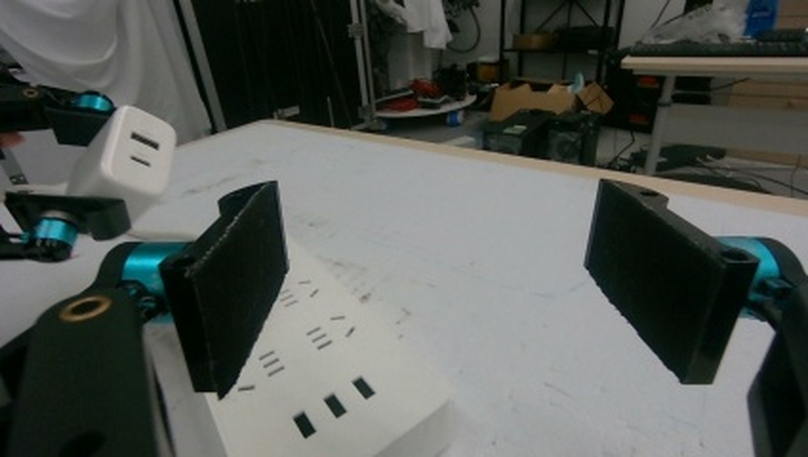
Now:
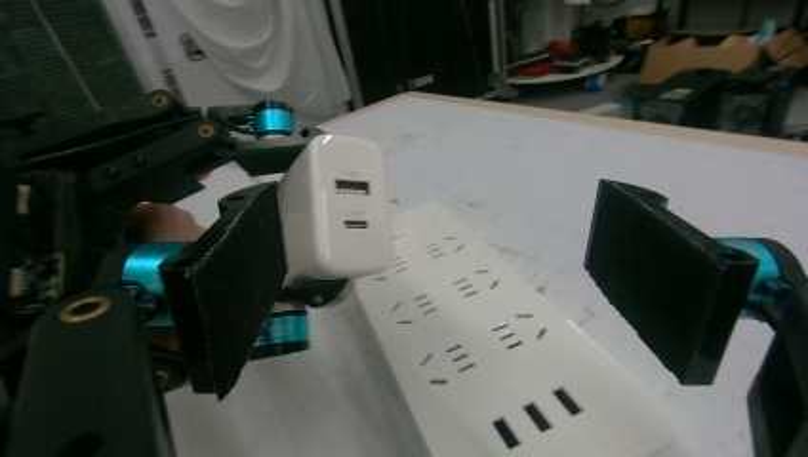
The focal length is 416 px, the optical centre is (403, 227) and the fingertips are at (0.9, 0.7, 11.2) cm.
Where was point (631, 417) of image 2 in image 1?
[415, 392]
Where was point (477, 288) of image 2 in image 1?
[297, 297]
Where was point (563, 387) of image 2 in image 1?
[361, 376]
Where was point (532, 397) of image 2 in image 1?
[333, 388]
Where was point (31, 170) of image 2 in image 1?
out of view
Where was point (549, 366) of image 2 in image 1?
[353, 360]
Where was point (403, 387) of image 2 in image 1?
[209, 399]
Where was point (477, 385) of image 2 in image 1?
[283, 386]
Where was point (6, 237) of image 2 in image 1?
out of view
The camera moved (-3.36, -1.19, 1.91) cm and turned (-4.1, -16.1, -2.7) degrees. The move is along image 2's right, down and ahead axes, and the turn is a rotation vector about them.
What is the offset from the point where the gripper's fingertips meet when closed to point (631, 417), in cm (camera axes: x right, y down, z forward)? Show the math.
Match in image 1: (415, 392)
Lens distortion: small
With the camera's turn undone = (415, 392) rotated by (4.1, 16.1, 2.7) degrees = (527, 368)
Parallax in x = 527 - 631 = -104 px
Pixels from centre = 527 - 403 = 124 px
Depth = (focal length * move right - pixels from centre * move ahead) / parallax = (416 * (-3.36) - 124 * 1.91) / (-104) = (-1397.76 - 236.84) / (-104) = -1634.6 / (-104) = 15.7 cm
Right of the camera ≈ 8.7 cm
Down from the camera ≈ 7.3 cm
Offset = (right, down, depth) - fingertips = (8.7, 7.3, 15.7) - (0.9, 0.7, 11.2) = (7.8, 6.6, 4.5) cm
Between the fingers? no
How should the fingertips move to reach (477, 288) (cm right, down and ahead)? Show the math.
Match in image 1: (297, 297)
Lens distortion: small
With the camera's turn undone = (297, 297) rotated by (4.1, 16.1, 2.7) degrees = (414, 263)
Parallax in x = 414 - 477 = -63 px
Pixels from centre = 414 - 403 = 11 px
Depth = (focal length * move right - pixels from centre * move ahead) / parallax = (416 * (-3.36) - 11 * 1.91) / (-63) = (-1397.76 - 21.01) / (-63) = -1418.77 / (-63) = 22.5 cm
Right of the camera = (x - centre x) * depth / focal length = (477 - 403) * 22.5 / 416 = 4.0 cm
Down from the camera = (y - centre y) * depth / focal length = (288 - 227) * 22.5 / 416 = 3.3 cm
Offset = (right, down, depth) - fingertips = (4.0, 3.3, 22.5) - (0.9, 0.7, 11.2) = (3.1, 2.6, 11.3) cm
Between the fingers? no
